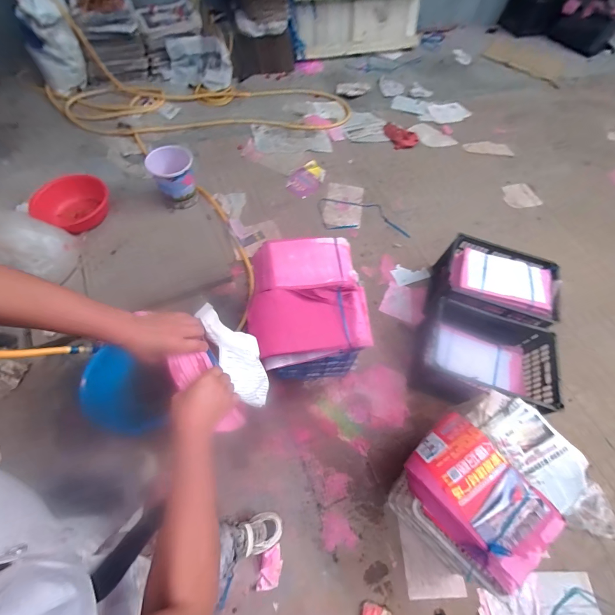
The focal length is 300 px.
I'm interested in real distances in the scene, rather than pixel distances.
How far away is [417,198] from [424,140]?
0.63 m

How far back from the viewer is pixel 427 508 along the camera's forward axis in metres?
0.86

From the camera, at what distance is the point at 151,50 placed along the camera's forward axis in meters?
2.11

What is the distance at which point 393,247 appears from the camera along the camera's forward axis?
169.1 centimetres

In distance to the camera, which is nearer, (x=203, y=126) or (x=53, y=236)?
(x=53, y=236)

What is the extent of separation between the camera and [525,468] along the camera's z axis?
89.3 cm

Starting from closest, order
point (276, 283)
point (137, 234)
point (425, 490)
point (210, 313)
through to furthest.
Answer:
point (210, 313) → point (425, 490) → point (276, 283) → point (137, 234)

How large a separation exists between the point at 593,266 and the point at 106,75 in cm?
331.8

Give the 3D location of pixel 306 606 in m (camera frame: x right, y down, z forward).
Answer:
(-0.005, 0.980, 0.977)

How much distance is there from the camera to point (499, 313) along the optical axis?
128.7 cm

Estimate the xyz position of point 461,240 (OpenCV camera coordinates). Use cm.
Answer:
(74.9, -32.7, 144.7)

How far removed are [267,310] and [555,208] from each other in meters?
2.03

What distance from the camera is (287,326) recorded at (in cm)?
100.2

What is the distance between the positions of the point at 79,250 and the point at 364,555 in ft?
5.76

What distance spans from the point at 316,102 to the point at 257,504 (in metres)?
2.54

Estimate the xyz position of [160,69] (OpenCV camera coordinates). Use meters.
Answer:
(-1.073, -1.738, 2.176)

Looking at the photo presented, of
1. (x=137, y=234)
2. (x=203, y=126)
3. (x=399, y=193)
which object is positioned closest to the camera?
(x=137, y=234)

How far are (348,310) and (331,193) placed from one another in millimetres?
1093

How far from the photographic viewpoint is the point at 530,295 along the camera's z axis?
4.252ft

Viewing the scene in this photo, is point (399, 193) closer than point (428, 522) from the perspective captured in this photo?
No

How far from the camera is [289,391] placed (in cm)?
130.0

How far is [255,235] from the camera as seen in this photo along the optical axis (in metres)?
1.67

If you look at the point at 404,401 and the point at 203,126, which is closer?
the point at 404,401
